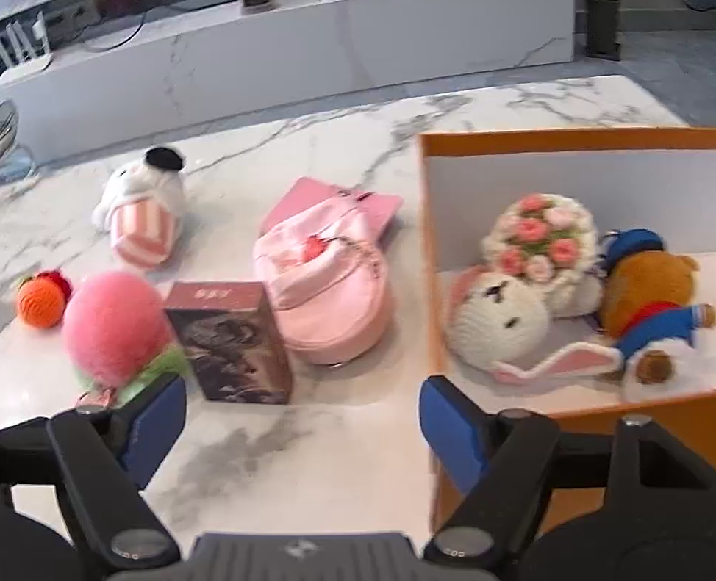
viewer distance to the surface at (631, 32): 1.89 m
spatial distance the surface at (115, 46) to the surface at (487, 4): 1.16 m
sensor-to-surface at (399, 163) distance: 0.55 m
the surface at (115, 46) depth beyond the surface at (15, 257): 0.93 m
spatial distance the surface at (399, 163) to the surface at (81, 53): 1.43 m
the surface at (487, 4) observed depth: 1.53 m
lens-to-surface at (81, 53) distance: 1.47 m
